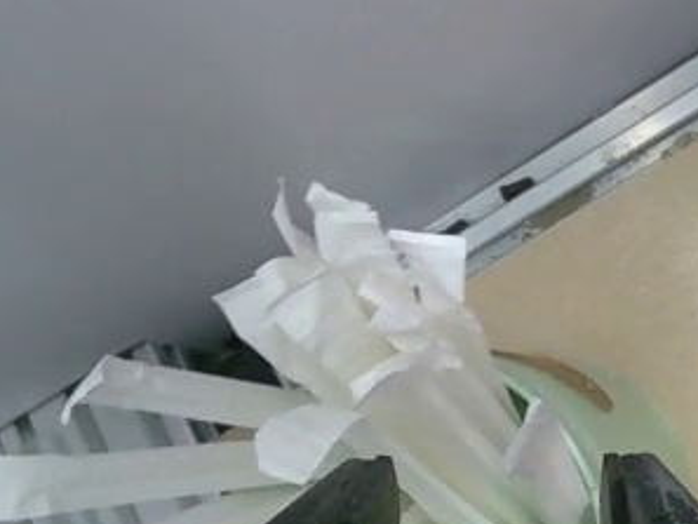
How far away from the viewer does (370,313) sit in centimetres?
19.1

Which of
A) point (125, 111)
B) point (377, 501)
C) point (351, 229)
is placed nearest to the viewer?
point (377, 501)

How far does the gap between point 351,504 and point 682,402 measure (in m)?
0.286

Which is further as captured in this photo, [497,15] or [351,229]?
[497,15]

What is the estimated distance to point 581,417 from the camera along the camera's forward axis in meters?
0.279

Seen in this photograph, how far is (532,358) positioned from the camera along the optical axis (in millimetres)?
398

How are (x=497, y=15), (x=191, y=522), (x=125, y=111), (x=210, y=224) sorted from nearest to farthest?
(x=191, y=522), (x=125, y=111), (x=497, y=15), (x=210, y=224)

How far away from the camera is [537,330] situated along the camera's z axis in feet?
1.322

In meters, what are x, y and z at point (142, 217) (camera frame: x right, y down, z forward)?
(-0.067, -0.015, 0.364)

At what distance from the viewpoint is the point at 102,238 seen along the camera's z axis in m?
0.365

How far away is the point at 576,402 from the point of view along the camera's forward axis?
0.927ft

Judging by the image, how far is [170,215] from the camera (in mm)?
371

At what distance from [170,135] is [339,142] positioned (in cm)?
7.0

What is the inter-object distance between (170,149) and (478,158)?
0.151 m

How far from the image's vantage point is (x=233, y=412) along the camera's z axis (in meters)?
0.254

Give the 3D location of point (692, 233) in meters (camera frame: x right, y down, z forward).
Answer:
(0.134, -0.011, 0.380)

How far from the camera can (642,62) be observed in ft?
1.356

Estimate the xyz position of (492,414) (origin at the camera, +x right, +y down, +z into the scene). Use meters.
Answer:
(0.031, 0.033, 0.216)

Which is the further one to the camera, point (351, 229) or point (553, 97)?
point (553, 97)

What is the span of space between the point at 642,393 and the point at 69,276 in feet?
0.693

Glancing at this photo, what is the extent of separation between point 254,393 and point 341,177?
0.156 m

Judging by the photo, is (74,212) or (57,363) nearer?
(74,212)

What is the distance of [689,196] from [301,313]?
0.239m
